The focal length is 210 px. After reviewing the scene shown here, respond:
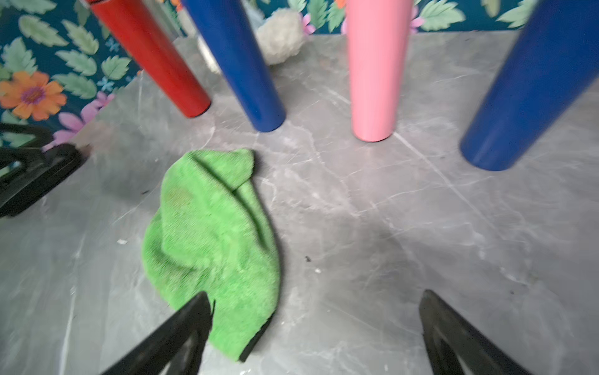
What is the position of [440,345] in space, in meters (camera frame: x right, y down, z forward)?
(0.050, 0.058, 0.080)

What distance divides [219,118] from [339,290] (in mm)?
367

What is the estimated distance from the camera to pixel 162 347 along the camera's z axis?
6.3 centimetres

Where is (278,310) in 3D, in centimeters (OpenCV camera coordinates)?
(-3.3, 13.1, 22.9)

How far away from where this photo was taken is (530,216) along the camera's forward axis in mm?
222

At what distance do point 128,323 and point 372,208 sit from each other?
1.074 ft

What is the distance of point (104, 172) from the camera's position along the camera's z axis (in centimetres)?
41.6

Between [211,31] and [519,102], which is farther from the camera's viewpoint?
[211,31]

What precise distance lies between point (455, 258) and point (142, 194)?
46.7 centimetres

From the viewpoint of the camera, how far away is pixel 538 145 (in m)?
0.258

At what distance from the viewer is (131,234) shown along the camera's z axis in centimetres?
32.4

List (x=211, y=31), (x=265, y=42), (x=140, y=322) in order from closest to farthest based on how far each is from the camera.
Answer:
1. (x=211, y=31)
2. (x=140, y=322)
3. (x=265, y=42)

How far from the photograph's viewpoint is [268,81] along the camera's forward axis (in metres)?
0.306

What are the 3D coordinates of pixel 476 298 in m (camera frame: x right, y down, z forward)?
(0.157, 0.102, 0.198)

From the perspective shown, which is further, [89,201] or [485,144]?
[89,201]

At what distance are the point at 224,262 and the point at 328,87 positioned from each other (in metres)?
0.326

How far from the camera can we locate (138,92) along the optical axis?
1.862ft

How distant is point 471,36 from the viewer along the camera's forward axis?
0.382 m

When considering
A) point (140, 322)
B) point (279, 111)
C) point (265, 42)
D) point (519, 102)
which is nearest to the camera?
point (519, 102)

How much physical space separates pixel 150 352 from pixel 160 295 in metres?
0.265

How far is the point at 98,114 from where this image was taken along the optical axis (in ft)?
1.798

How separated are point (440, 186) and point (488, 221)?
0.186 feet

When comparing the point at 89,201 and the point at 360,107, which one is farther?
the point at 89,201
